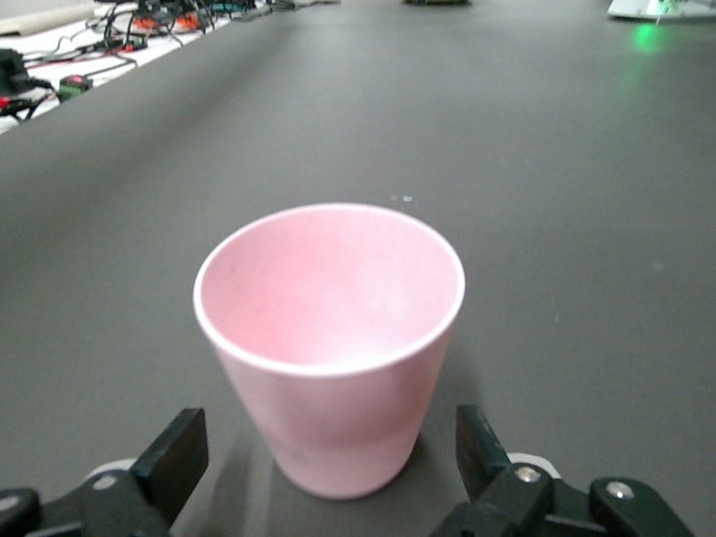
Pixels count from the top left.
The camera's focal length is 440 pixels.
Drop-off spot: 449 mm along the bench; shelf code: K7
Where does the pink cup located at (x=330, y=341) lie vertically with respect to the gripper's line of approach, according to the wrist camera in cm?
3.2 up

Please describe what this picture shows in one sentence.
A pink tapered cup stands on a dark grey surface between two black gripper fingers, with tangled cables in the background at the upper left.

Which way is the pink cup located at (x=330, y=341) from the fingertips, left or right, and how far in cm?
0.3 to the left

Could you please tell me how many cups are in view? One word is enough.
One

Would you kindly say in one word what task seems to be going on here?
Grasping

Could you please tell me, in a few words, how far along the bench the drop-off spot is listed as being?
449 mm

